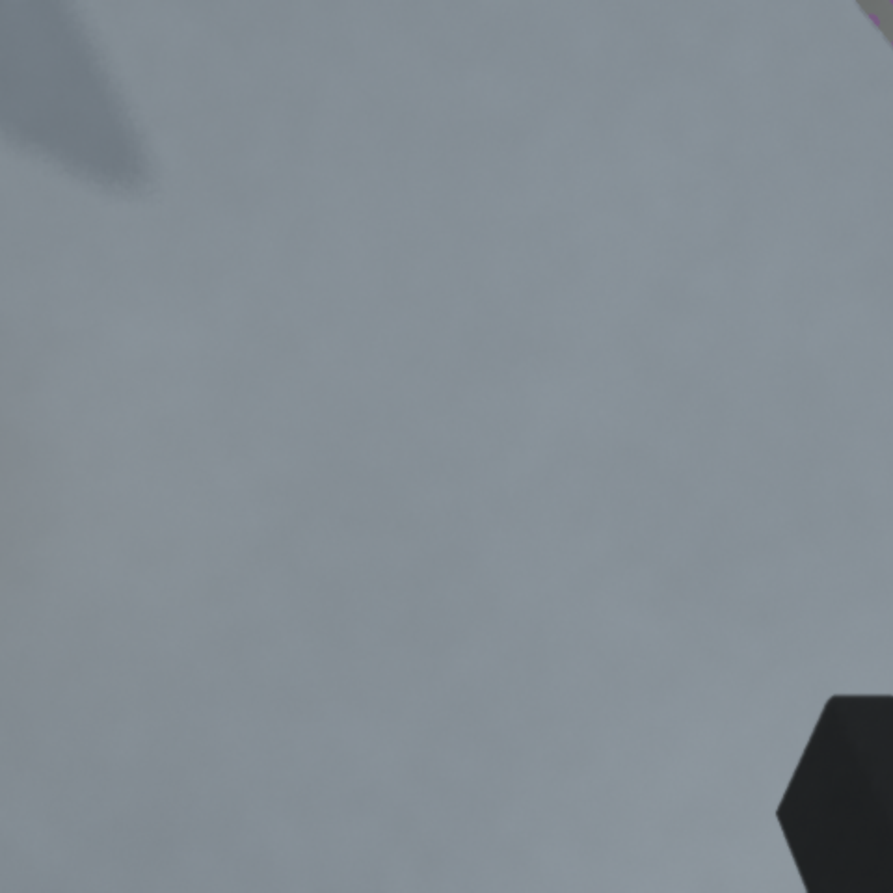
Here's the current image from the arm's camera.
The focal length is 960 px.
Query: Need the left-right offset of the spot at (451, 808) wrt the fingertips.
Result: right 1.7 cm
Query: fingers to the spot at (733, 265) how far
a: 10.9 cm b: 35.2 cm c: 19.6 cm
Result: a
